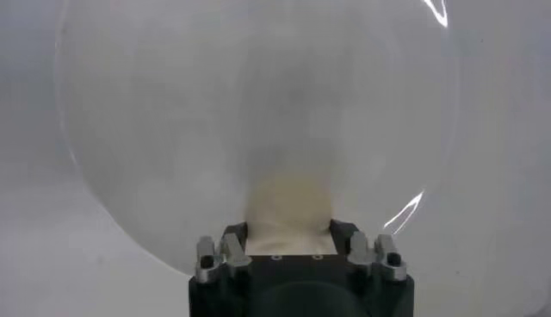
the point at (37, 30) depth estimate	0.193 meters
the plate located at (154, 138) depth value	0.217 meters
